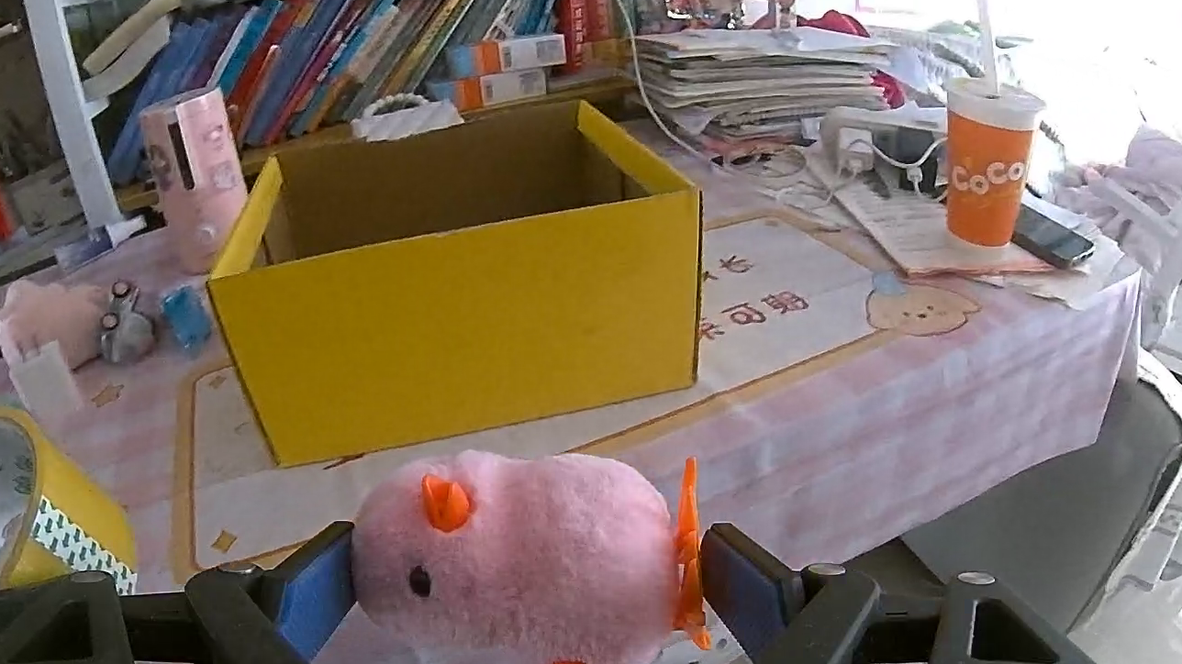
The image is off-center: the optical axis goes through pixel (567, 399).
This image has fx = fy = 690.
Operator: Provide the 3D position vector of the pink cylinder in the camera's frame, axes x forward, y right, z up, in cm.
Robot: (51.8, -29.6, 20.9)
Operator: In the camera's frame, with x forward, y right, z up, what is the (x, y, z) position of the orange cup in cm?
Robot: (40.8, 34.7, 18.4)
